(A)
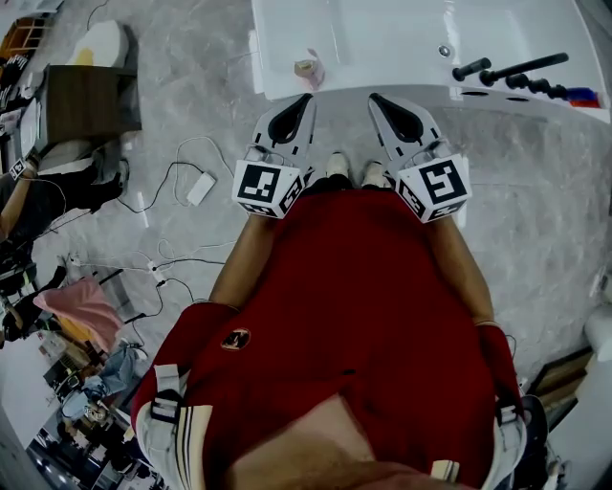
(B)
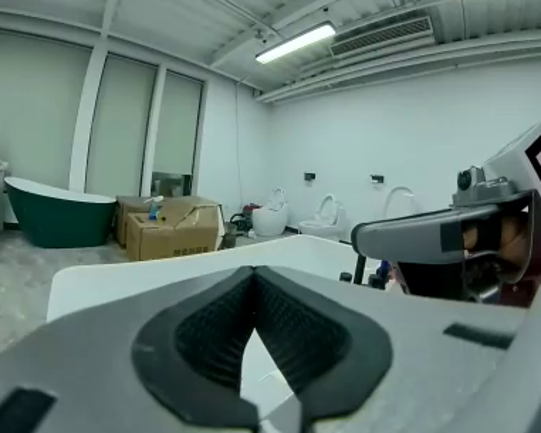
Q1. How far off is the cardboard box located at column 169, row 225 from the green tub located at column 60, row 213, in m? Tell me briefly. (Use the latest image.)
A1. Around 1.20 m, point to point.

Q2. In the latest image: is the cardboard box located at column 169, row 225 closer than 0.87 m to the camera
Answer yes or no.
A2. no

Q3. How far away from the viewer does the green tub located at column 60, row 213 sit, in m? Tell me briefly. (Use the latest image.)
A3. Roughly 1.63 m.

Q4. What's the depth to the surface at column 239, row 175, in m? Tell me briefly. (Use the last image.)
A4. Approximately 4.05 m.

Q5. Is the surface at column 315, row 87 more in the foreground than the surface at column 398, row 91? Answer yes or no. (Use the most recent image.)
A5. no

